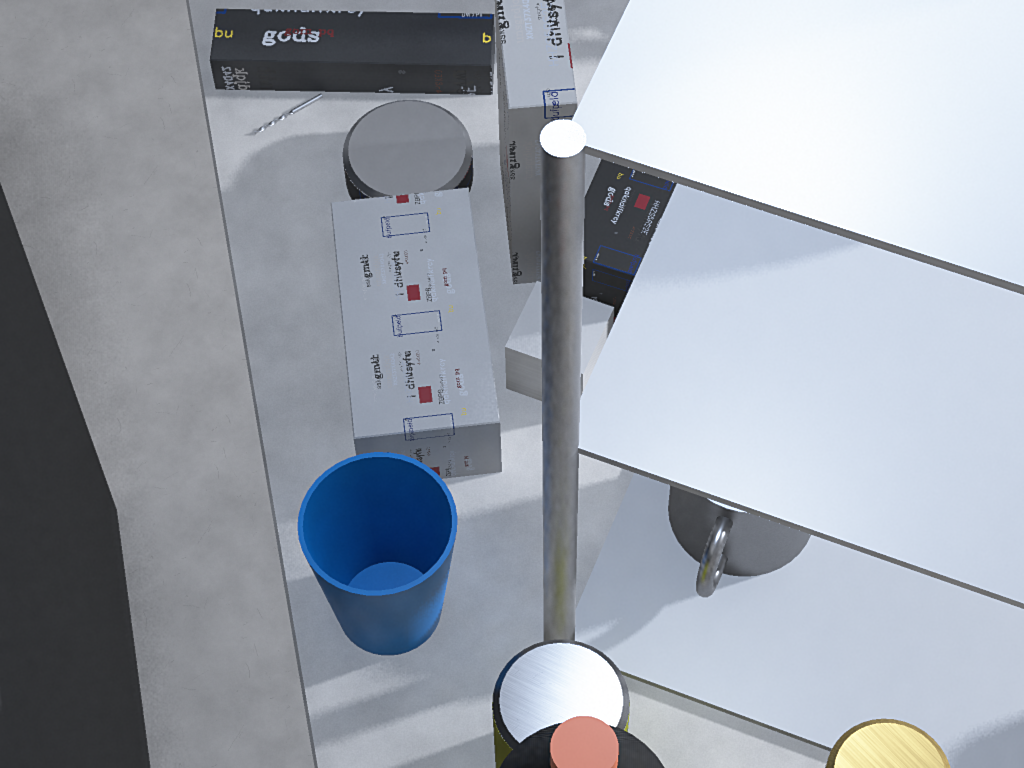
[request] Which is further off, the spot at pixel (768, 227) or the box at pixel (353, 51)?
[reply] The box at pixel (353, 51) is deeper.
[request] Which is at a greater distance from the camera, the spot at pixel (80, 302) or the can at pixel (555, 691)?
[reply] The spot at pixel (80, 302) is further.
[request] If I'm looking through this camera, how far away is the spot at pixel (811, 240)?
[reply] That's 121 cm.
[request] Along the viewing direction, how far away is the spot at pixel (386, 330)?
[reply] The camera is 142 cm from the spot at pixel (386, 330).
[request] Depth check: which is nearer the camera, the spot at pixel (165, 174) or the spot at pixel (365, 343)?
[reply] Should be the spot at pixel (365, 343).
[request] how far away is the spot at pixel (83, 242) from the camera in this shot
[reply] It's roughly 266 cm from the lens.
